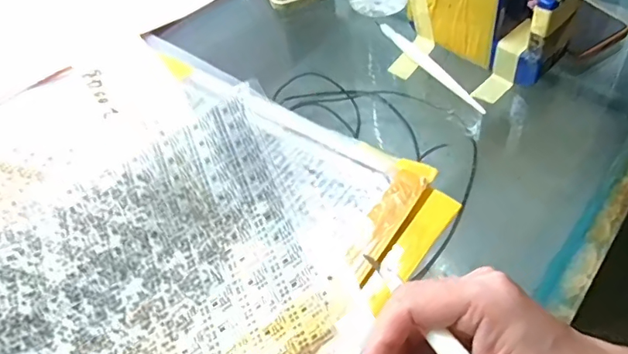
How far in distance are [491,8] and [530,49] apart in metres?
0.042

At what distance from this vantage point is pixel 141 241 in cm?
33.8

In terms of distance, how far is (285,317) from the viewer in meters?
0.271

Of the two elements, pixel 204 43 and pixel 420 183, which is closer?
pixel 420 183

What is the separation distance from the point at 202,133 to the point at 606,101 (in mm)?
490

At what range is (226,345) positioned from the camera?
0.279 m

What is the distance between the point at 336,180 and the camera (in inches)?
13.73

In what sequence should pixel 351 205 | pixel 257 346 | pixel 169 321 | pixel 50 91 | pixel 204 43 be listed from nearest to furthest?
1. pixel 257 346
2. pixel 169 321
3. pixel 351 205
4. pixel 50 91
5. pixel 204 43

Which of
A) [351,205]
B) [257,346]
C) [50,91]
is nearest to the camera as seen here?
[257,346]

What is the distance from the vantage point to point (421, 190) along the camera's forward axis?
329 millimetres

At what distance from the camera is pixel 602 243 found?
299mm

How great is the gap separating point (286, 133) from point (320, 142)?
2.6 centimetres

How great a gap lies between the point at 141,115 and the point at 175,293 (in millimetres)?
159

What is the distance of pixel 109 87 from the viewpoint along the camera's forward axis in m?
0.439

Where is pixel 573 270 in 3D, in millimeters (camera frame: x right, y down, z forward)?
(158, 57, 292)

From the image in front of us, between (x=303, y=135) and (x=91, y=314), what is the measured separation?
6.62 inches

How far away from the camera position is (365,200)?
33.2cm

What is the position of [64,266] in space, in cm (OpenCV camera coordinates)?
(-14.3, 5.2, 34.0)

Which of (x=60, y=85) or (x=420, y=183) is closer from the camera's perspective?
(x=420, y=183)

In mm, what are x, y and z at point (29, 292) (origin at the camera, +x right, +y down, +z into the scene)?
(-157, 65, 332)

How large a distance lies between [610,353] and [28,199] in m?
0.361

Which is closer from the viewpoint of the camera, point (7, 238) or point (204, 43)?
point (7, 238)

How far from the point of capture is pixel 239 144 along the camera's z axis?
1.101ft
